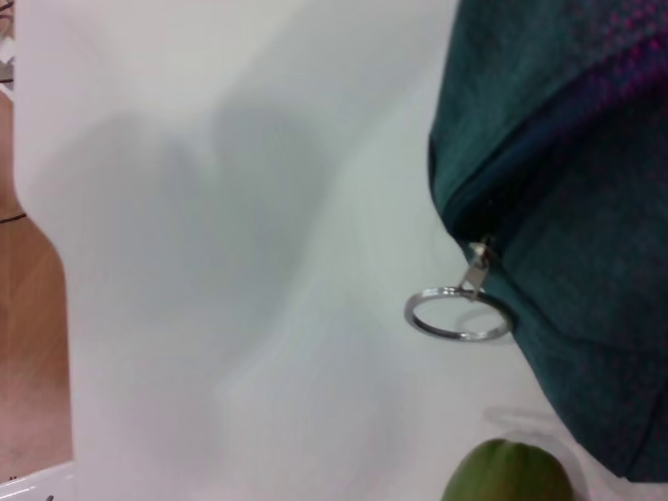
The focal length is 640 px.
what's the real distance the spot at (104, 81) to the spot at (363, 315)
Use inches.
7.3 in

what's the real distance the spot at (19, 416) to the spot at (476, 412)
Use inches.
44.1 in

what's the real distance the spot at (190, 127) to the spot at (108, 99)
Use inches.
2.0 in

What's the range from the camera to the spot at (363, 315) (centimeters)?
25.2 cm

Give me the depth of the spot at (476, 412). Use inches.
9.0 in

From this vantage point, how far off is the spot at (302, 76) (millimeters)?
305 mm

